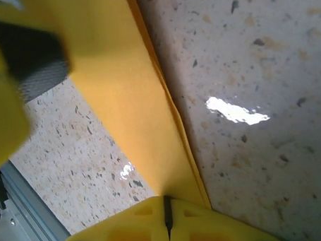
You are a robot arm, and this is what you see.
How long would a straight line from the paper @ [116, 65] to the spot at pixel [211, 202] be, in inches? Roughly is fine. Estimated: 2 inches.
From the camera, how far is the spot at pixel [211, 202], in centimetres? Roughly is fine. Approximately 8 centimetres.
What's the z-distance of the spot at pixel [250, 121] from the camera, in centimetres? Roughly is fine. The spot at pixel [250, 121] sits about 6 centimetres away.
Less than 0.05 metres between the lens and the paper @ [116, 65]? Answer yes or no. No
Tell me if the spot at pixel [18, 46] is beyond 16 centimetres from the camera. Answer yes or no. No
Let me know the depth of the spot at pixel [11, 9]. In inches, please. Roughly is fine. Close to 4 inches.
